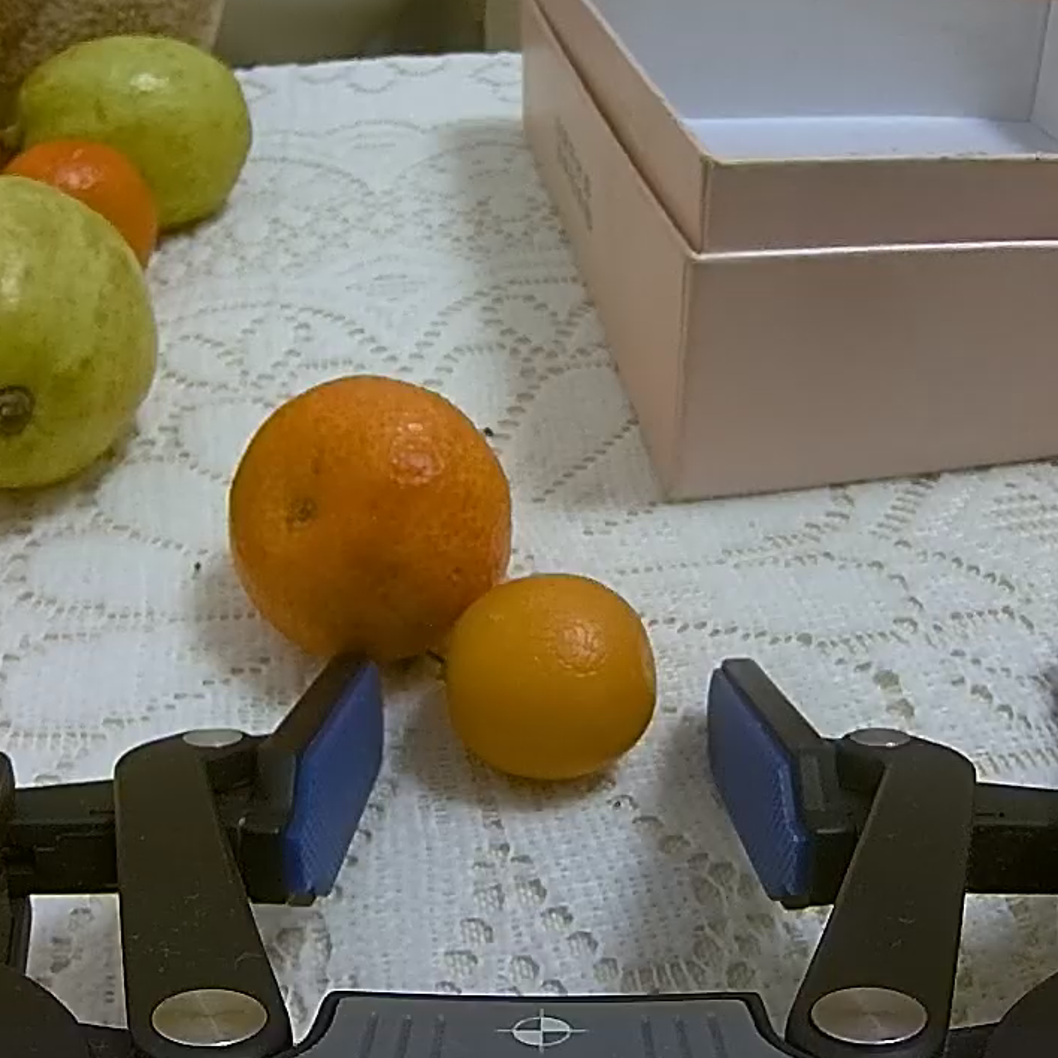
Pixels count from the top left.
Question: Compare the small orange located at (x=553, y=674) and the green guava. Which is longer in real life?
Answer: the green guava

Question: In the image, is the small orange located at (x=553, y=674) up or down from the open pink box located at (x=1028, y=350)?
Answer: down

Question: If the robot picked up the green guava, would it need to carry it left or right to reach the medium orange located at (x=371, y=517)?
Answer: right

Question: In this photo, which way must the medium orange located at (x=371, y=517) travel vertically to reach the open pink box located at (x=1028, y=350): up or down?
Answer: up

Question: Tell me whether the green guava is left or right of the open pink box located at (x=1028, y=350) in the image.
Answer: left

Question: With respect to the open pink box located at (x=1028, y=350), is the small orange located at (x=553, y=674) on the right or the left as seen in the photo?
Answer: left

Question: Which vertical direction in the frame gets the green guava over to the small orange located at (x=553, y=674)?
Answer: down

